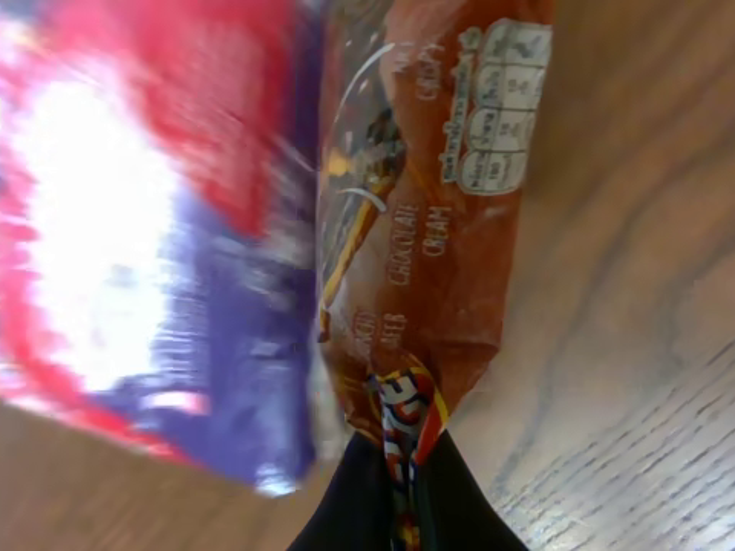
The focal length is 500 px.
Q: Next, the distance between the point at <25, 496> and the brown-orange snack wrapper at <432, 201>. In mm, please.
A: 277 millimeters
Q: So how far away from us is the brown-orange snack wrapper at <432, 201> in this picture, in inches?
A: 3.1 inches
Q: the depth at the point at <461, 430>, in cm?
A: 16.3 centimeters
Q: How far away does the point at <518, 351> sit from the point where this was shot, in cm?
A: 15.1 centimeters
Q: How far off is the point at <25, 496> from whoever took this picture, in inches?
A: 9.9 inches
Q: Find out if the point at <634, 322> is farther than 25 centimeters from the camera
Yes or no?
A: No
